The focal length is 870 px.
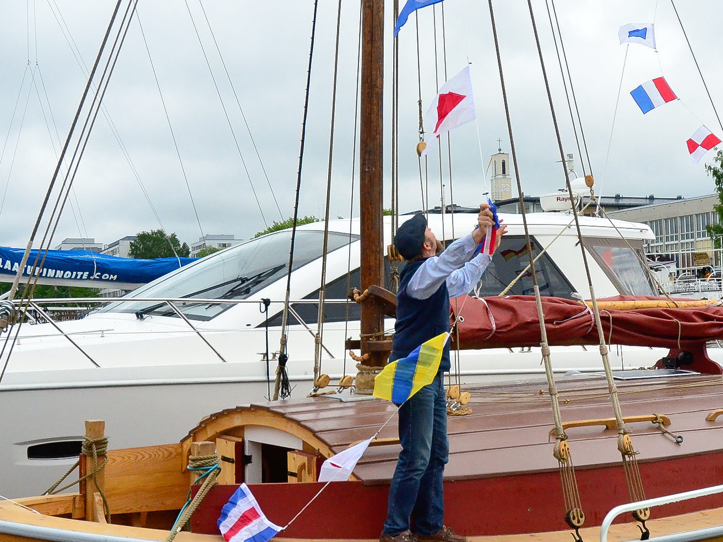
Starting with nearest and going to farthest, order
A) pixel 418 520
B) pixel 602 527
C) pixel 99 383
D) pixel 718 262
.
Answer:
1. pixel 602 527
2. pixel 418 520
3. pixel 99 383
4. pixel 718 262

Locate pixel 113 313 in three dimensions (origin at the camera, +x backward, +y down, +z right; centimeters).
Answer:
(-1018, 49, -283)

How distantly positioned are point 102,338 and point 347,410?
428cm

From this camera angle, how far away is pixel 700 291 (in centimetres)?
2136

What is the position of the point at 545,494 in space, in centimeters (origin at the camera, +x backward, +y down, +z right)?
(-464, 123, 101)

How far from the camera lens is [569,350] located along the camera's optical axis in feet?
32.8

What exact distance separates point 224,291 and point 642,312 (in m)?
4.77

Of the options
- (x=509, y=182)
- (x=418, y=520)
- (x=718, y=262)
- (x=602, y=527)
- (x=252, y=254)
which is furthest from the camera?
(x=718, y=262)

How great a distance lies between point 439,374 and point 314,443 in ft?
2.73

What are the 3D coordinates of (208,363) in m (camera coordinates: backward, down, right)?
(-8.54, 0.90, -1.48)

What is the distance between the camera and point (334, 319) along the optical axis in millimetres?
9394

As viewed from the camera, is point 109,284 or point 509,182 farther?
point 509,182

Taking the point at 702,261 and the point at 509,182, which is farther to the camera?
the point at 702,261

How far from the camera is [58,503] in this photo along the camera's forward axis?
5187 millimetres

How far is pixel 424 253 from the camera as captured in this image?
4.46 meters

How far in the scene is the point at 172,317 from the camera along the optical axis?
9.55 m

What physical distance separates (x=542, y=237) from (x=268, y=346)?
3.38 m

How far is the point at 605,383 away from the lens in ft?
23.6

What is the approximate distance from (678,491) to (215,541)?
2684 millimetres

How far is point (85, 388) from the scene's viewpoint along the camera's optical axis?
7.94 m

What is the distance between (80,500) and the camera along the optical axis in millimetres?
5229

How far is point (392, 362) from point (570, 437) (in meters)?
1.47

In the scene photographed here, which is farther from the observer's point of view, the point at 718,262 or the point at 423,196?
the point at 718,262
